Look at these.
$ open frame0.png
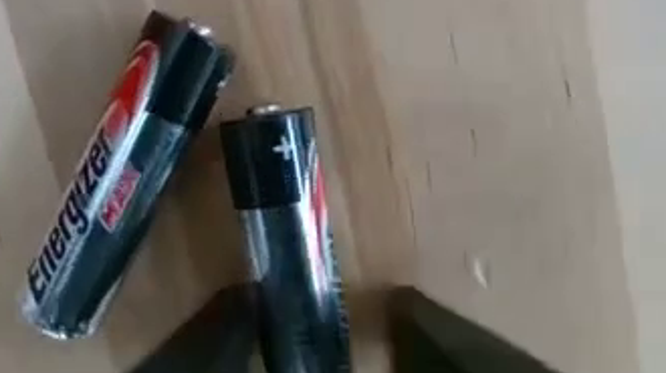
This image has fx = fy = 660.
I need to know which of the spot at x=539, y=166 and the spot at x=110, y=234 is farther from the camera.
the spot at x=539, y=166
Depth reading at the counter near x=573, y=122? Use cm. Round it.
10 centimetres
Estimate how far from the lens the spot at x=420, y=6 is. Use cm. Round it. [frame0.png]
10 centimetres
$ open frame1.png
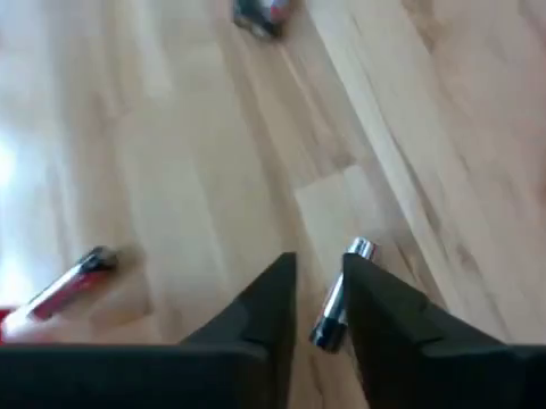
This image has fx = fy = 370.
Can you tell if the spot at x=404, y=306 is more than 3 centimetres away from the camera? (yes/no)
yes
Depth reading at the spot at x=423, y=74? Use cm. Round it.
17 centimetres
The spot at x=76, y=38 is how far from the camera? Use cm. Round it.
25 centimetres
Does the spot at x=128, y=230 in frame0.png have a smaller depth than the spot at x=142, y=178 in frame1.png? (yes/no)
yes
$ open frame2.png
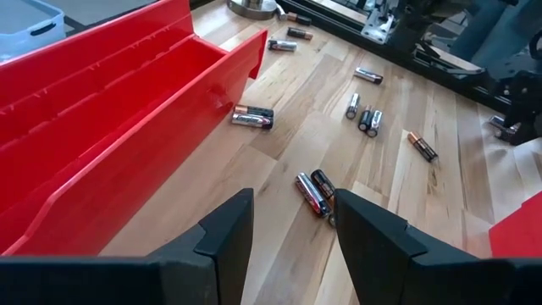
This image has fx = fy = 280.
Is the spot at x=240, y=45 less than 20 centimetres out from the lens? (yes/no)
no
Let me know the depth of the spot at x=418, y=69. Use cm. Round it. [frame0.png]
10 centimetres
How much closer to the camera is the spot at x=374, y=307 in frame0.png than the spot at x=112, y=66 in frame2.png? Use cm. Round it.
14 centimetres
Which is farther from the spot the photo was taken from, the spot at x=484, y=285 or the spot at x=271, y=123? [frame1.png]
the spot at x=271, y=123
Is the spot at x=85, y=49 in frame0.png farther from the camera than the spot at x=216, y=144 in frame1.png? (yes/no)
no
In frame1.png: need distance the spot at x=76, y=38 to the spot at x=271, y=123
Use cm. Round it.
15 centimetres
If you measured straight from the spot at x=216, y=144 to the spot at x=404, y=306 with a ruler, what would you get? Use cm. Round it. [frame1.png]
15 centimetres
